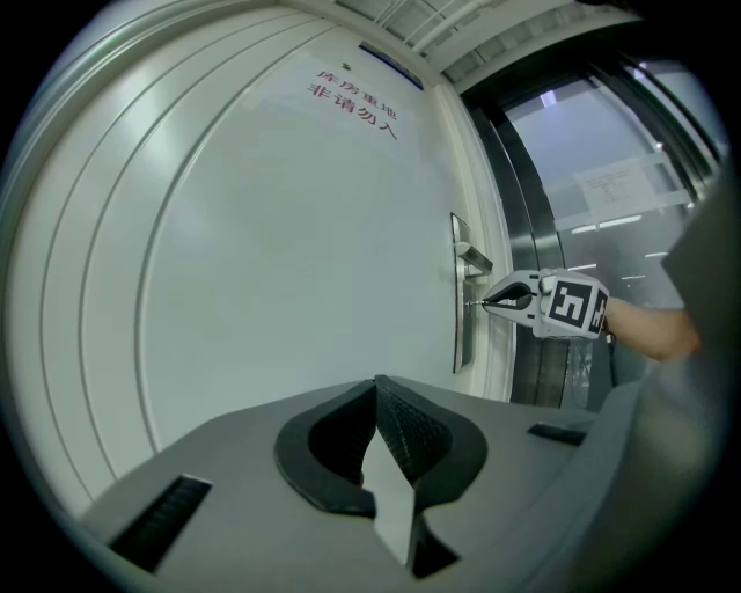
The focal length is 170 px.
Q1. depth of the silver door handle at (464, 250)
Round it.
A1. 23 cm.

